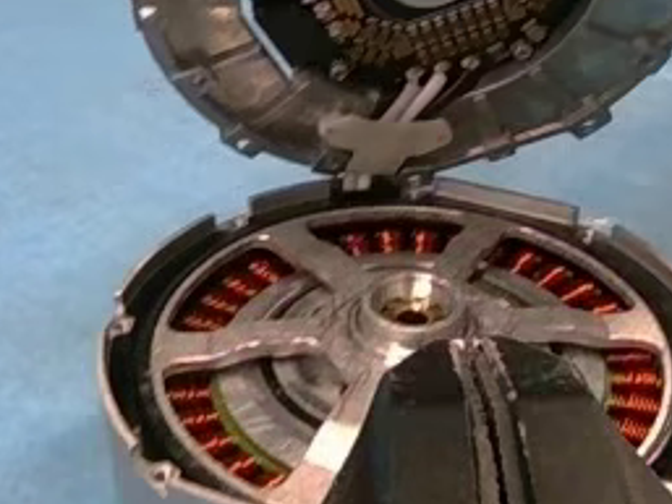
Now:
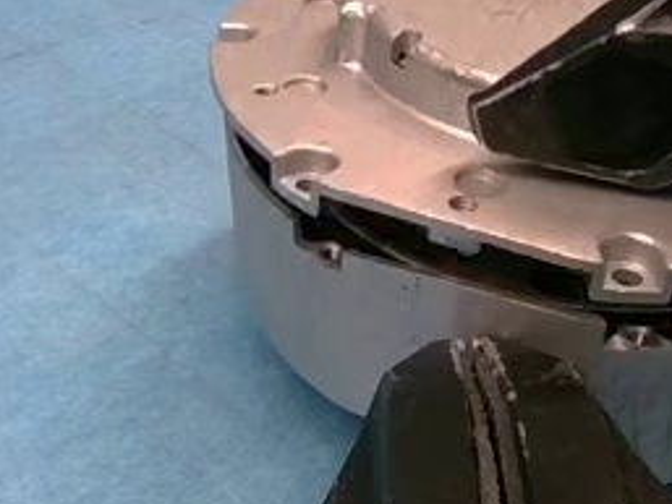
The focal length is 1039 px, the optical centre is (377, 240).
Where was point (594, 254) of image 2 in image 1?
hidden
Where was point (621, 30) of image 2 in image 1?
moved
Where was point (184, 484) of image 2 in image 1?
out of view
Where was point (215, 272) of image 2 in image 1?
[101, 462]
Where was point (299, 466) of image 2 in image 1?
out of view
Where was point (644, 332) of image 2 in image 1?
out of view
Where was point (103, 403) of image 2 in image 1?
out of view
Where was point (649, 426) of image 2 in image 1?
out of view
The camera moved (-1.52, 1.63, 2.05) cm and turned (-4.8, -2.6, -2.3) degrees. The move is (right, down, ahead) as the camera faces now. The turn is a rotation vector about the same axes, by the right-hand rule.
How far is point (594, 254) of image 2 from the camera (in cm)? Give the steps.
In image 1: hidden, so can't triangulate
Depth ≈ 9.4 cm
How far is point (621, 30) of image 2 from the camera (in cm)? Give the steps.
In image 1: it moved, so can't triangulate
Depth ≈ 9.4 cm
